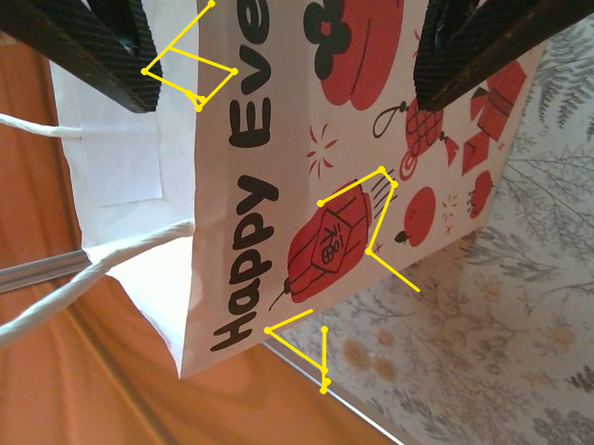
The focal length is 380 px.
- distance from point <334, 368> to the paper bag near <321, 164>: 39.6 cm
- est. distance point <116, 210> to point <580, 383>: 34.2 cm
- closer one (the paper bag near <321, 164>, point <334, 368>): the paper bag near <321, 164>
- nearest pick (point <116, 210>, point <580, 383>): point <116, 210>
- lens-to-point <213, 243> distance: 11.3 cm
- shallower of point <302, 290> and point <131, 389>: point <302, 290>
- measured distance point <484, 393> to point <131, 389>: 45.6 cm
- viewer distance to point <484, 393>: 33.8 cm
